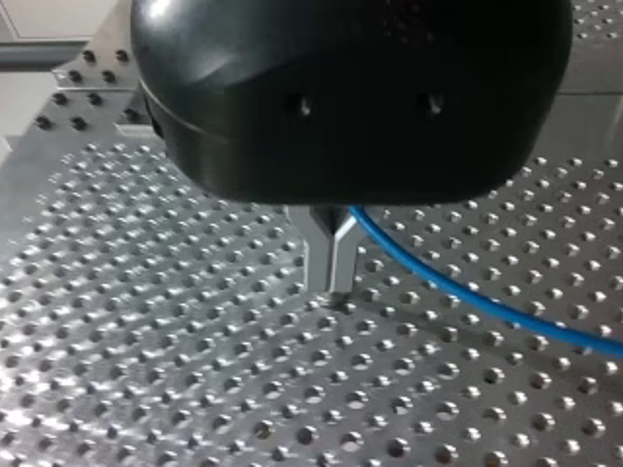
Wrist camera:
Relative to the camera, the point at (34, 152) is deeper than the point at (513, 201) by 7.5 centimeters.
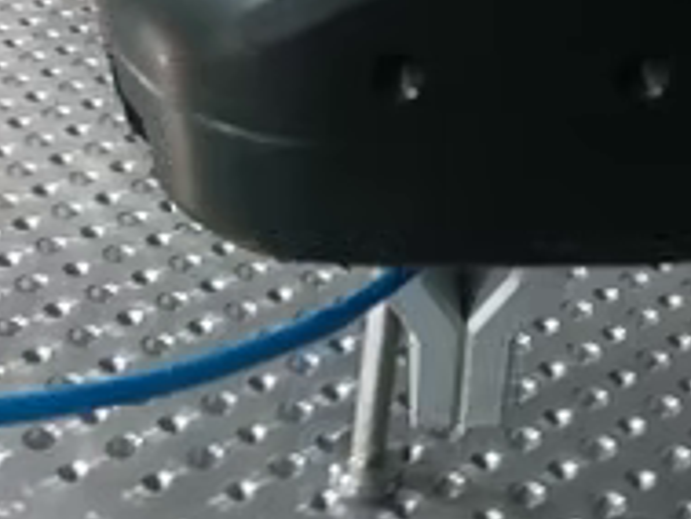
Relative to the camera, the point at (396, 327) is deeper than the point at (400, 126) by 15.9 centimeters.
